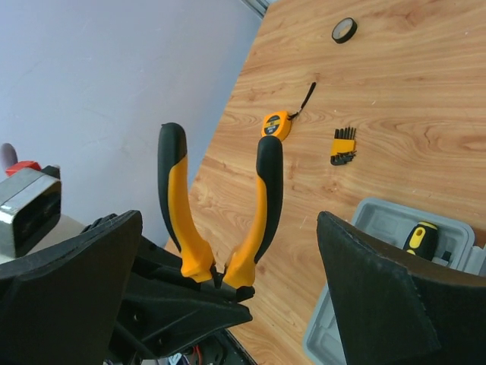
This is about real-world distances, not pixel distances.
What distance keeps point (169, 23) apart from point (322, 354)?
0.734m

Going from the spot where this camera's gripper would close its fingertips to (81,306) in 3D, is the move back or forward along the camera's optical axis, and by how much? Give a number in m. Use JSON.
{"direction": "back", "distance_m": 0.055}

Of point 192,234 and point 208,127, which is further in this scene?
point 208,127

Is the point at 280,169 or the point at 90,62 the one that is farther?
the point at 90,62

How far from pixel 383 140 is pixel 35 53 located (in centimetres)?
65.7

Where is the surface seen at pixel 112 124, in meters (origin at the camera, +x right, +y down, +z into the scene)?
(-0.296, -0.129, 0.680)

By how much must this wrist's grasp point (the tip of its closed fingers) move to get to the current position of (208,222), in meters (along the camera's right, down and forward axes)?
(-0.063, 0.072, 0.489)

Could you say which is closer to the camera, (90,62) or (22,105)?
(22,105)

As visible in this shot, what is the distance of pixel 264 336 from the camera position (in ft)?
1.393

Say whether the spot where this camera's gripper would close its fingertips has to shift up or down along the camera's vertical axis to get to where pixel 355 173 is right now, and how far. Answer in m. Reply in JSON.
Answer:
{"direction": "up", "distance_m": 0.030}

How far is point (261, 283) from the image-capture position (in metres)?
0.466

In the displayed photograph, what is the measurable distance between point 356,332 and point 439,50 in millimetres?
408

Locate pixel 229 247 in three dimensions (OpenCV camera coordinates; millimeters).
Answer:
(-21, 126, 555)

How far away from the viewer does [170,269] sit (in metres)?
0.213

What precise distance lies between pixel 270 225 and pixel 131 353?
0.489 ft

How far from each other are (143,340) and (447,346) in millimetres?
198

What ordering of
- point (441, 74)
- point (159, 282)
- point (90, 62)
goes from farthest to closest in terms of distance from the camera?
point (90, 62), point (441, 74), point (159, 282)

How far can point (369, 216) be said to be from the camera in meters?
0.357

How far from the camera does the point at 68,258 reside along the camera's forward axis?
0.287 feet

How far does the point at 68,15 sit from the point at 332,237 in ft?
2.333

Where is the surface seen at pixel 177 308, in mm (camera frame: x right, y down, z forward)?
(-43, 87, 201)

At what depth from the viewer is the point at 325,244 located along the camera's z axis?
0.138 m

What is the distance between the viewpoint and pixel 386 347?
0.265 feet

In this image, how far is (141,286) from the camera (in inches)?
7.65

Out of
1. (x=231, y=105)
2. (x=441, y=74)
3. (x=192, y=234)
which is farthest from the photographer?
(x=231, y=105)

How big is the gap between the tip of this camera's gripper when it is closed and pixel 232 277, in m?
0.054

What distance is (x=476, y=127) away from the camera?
0.311 meters
